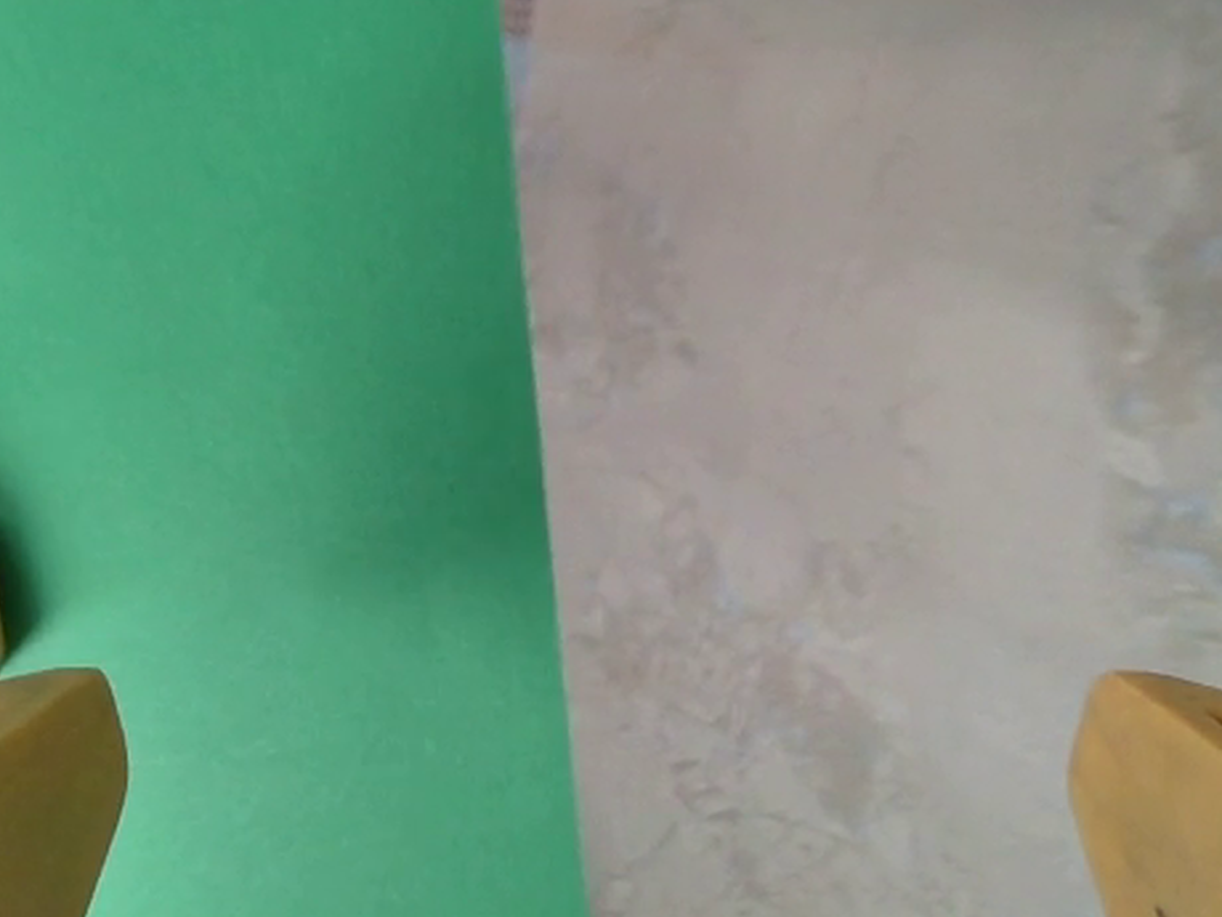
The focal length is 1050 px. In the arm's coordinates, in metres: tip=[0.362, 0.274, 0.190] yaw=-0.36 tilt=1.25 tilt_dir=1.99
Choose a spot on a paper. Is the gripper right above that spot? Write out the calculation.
Paper: at (197, 373)
Where the gripper would land: right of the image
Offset right in the image ≈ -0.034 m
Offset up in the image ≈ 0.035 m
Image right, in the arm's axes = (cos(yaw), sin(yaw)) = (cos(-0.36), sin(-0.36)) = (0.936, -0.352)
Image up, in the arm's axes = (-sin(yaw), cos(yaw)) = (0.352, 0.936)
Move = offset right × image right + offset up × image up = -0.034 × (0.936, -0.352) + 0.035 × (0.352, 0.936) = (-0.020, 0.045) m
New position = tip + move = (0.362, 0.274) + (-0.020, 0.045) = (0.342, 0.319) m
Distance to move = √((-0.020)² + 0.045²) = 0.049 m
Lined up (within 0.02 m)? 0.049 ≥ 0.02, so no
